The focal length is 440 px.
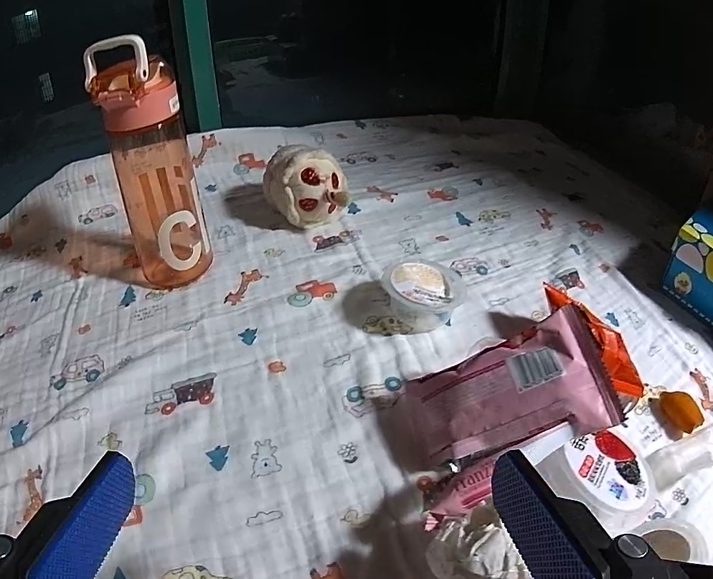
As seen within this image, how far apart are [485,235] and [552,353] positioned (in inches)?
10.25

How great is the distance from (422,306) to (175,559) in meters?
0.245

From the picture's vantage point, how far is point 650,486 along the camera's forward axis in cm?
21.9

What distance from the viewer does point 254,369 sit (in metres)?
0.323

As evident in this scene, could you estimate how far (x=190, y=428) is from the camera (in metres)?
0.278

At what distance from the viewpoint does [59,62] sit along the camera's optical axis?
1.366 ft

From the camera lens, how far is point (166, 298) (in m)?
0.385

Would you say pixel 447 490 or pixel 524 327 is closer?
pixel 447 490

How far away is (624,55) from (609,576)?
83.6 centimetres

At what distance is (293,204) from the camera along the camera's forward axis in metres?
0.446

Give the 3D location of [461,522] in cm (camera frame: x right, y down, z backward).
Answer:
(5.3, 11.0, -18.7)

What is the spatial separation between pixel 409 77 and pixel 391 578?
2.351 ft

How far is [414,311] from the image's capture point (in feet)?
1.087

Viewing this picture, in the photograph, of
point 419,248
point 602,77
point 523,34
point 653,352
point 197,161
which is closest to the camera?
point 653,352

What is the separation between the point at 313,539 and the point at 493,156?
0.618 metres

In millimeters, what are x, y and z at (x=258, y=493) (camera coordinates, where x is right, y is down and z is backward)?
(-58, 125, -245)

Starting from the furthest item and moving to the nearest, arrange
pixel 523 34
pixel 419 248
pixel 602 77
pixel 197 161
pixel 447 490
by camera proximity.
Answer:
pixel 523 34
pixel 602 77
pixel 197 161
pixel 419 248
pixel 447 490

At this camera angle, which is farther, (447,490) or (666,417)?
(666,417)

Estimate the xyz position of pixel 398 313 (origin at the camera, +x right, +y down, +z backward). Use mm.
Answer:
(34, 19, -356)

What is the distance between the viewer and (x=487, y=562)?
0.161 meters

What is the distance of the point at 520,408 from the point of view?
231mm

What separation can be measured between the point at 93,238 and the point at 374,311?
0.352 m

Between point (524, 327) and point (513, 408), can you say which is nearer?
point (513, 408)
